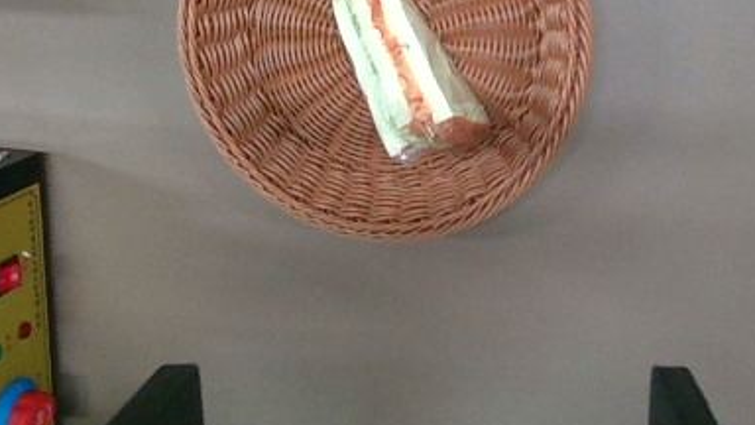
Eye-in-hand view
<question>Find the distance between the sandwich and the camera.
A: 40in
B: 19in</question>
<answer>B: 19in</answer>
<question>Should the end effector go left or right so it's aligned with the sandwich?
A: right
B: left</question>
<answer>B: left</answer>
